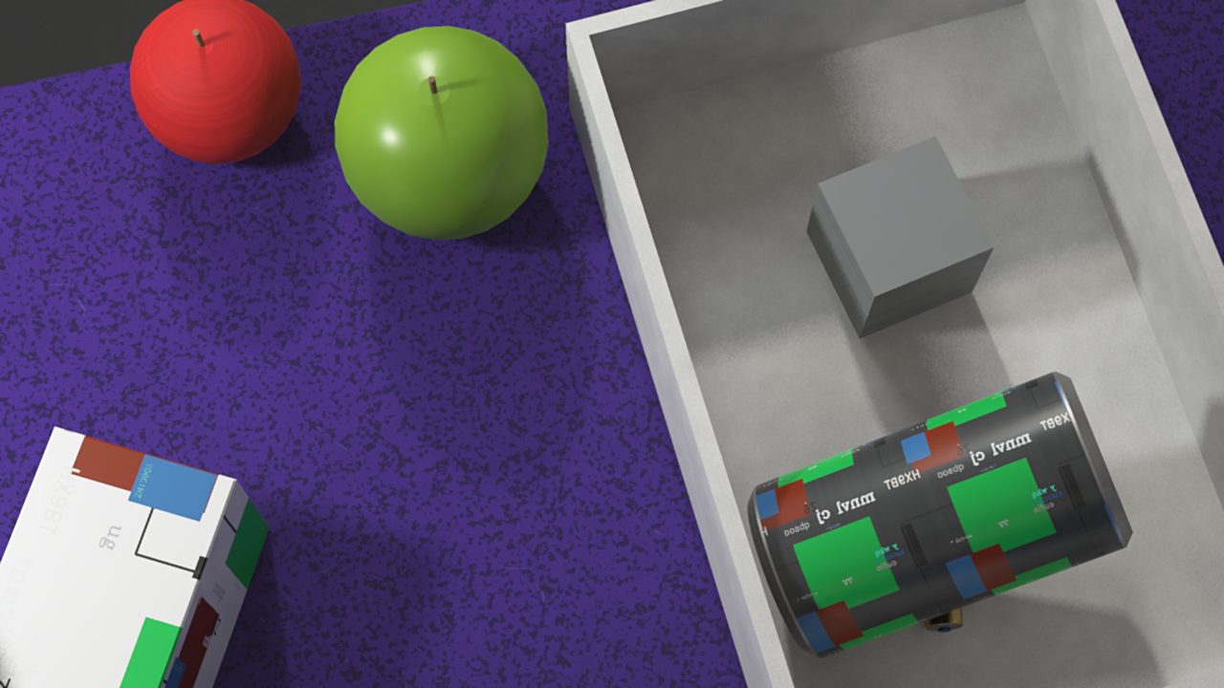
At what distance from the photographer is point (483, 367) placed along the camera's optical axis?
31.50 inches

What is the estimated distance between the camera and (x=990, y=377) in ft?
2.610

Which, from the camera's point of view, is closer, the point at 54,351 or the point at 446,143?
the point at 446,143

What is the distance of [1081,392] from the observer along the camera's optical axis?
79.4 cm

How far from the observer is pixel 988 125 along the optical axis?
2.721ft

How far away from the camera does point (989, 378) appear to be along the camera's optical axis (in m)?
0.795

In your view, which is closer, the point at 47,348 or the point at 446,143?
the point at 446,143

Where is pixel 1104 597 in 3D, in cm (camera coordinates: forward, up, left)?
(76.8, -9.5, -18.5)

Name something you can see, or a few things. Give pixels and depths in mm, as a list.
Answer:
- cube (898, 237): 761 mm

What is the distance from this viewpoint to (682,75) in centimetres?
81.9

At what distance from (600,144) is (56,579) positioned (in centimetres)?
24.8

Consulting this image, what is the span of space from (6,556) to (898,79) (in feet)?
1.294

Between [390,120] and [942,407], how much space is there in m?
0.238

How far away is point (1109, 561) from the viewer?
773 millimetres

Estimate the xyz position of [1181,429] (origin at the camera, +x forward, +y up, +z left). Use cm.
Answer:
(78.9, -3.3, -21.9)

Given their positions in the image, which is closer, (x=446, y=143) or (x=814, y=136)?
(x=446, y=143)

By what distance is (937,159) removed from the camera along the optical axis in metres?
0.771

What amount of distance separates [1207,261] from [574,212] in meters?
0.245
